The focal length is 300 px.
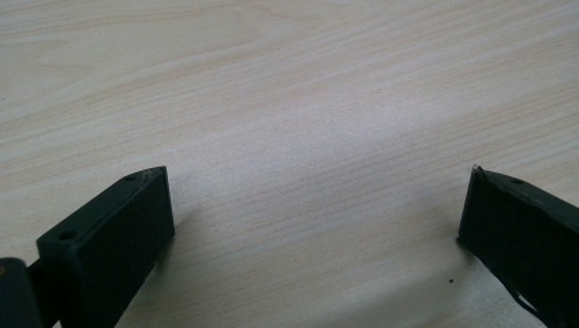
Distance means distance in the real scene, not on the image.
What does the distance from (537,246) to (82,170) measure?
0.450 ft

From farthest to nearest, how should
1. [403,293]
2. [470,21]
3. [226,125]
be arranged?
[470,21], [226,125], [403,293]

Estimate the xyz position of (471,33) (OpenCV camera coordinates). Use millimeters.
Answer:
(86, -62, 139)

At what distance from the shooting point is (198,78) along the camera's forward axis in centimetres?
12.8

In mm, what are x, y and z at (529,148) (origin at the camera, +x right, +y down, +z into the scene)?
(91, -6, 111)

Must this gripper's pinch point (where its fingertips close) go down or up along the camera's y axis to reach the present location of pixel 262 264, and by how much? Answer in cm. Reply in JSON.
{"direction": "down", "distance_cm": 2.4}

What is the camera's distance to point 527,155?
0.11 m

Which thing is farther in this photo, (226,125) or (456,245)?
(226,125)

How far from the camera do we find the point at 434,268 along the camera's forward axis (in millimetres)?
93

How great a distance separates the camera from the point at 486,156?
110 mm

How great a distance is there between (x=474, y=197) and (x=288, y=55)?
95 millimetres

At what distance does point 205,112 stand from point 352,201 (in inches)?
2.66

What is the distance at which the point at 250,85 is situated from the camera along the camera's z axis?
0.413 ft

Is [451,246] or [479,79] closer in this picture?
[451,246]

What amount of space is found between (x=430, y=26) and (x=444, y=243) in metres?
0.10

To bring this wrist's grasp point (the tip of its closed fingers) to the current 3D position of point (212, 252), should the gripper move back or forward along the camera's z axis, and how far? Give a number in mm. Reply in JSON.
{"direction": "back", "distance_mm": 18}

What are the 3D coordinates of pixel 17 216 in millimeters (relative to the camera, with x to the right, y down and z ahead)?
(-94, 18, 101)

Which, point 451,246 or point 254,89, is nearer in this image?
point 451,246

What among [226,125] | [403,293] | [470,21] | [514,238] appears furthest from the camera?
[470,21]

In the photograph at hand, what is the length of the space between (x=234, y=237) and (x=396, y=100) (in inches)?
3.29

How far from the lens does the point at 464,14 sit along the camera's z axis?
146 mm

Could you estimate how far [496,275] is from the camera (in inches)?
2.80

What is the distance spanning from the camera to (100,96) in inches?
4.88

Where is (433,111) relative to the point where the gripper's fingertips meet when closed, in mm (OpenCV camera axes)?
(49, -29, 6)

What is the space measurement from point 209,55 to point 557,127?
0.15m

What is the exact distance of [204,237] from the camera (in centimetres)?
9.8

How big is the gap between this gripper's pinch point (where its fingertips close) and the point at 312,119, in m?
0.03
